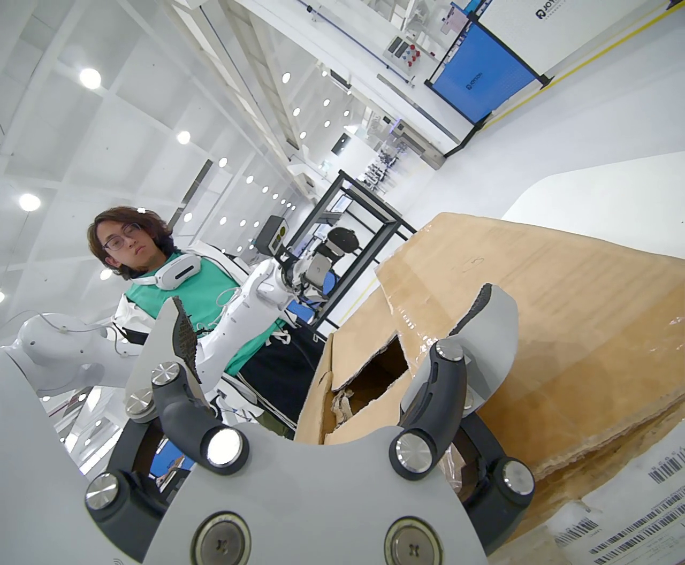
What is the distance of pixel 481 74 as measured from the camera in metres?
3.033

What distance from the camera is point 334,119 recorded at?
548.4 cm

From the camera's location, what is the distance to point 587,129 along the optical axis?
56.62 inches

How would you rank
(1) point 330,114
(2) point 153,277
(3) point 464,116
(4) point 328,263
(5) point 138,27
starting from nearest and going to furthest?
(4) point 328,263 → (2) point 153,277 → (5) point 138,27 → (3) point 464,116 → (1) point 330,114

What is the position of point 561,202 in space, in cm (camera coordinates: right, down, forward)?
(35.5, -11.7, 37.0)

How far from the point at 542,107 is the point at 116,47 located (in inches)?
180.75

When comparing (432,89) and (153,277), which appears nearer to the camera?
(153,277)

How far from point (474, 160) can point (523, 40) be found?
4.214ft

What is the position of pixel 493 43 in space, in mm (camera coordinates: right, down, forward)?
(1827, -2648, 2612)

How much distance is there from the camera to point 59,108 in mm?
2571

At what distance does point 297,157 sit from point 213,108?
196.0 cm

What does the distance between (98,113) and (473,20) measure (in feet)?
14.924

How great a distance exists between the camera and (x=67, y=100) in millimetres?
2587

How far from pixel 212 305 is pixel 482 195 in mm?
2368

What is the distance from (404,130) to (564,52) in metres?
2.199

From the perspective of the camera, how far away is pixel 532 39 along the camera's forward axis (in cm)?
231.1

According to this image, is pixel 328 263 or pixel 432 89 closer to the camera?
pixel 328 263

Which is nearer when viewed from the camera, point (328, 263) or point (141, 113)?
point (328, 263)

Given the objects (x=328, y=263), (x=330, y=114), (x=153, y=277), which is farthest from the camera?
(x=330, y=114)

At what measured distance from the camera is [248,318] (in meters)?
0.598

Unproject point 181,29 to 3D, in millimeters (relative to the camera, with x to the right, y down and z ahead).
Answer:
(-1979, -3319, 3125)

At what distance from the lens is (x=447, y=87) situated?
3504 mm

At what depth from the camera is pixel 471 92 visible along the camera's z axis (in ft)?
10.971
